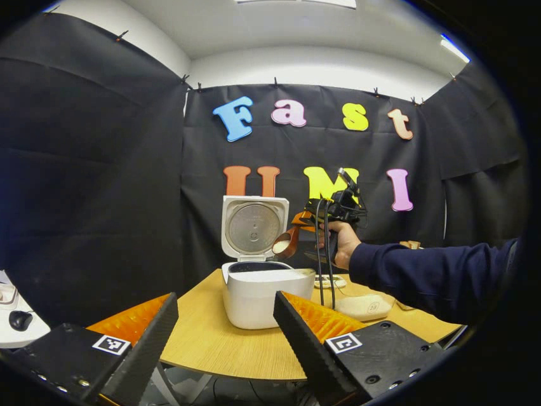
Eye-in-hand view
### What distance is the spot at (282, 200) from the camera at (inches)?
27.7 in

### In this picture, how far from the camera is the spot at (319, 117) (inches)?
49.0 in

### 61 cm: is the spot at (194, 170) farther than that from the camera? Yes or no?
yes

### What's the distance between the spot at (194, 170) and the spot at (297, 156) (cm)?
66.1 cm

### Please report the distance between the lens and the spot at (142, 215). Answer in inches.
34.1 in

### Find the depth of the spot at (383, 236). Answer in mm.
1086 mm

